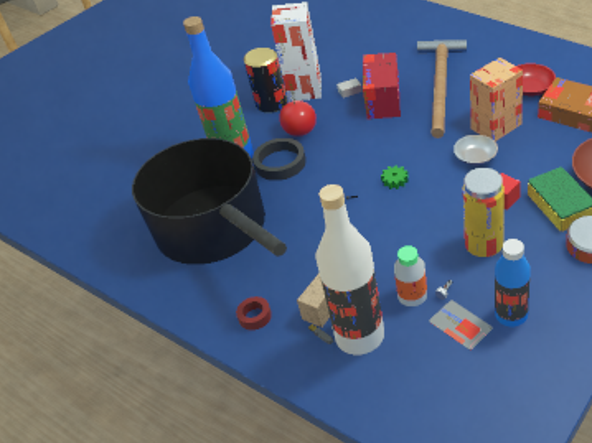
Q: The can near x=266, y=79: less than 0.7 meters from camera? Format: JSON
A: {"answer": false}
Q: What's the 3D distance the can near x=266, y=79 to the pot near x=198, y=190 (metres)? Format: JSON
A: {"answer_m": 0.27}
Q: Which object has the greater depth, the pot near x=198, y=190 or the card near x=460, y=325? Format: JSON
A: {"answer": "pot"}
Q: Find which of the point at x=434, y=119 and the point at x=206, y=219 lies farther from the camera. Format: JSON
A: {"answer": "point at x=434, y=119"}
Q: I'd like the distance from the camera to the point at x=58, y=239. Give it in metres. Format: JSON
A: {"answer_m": 1.48}
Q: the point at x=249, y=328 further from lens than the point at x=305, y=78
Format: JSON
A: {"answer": false}
